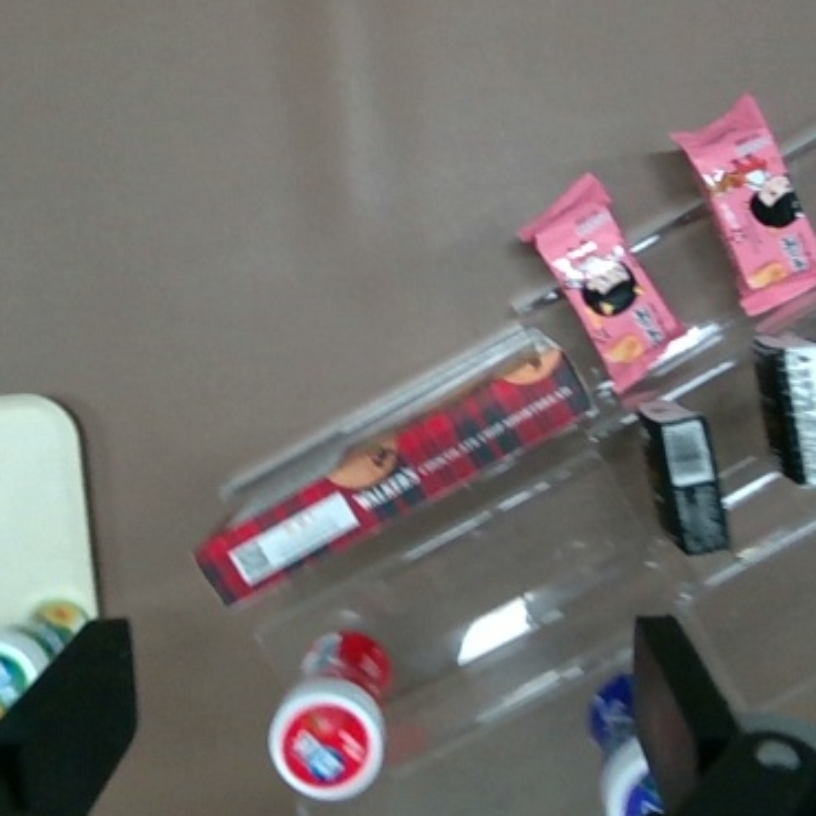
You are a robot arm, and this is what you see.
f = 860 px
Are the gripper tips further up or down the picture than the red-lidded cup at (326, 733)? up
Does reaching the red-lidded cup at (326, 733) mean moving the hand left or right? left
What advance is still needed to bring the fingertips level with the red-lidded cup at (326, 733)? roughly 24.5 cm
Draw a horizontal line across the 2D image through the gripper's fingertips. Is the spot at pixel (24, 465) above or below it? above
